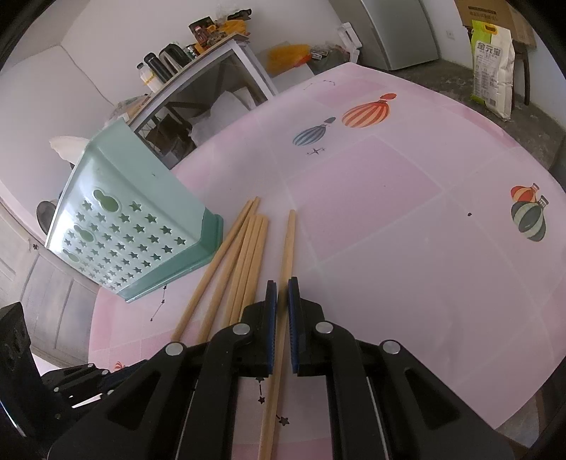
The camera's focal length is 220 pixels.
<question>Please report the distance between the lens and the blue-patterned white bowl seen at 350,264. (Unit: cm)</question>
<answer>I don't see a blue-patterned white bowl.</answer>
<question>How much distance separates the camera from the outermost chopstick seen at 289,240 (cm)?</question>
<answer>Roughly 15.3 cm from the viewpoint.</answer>
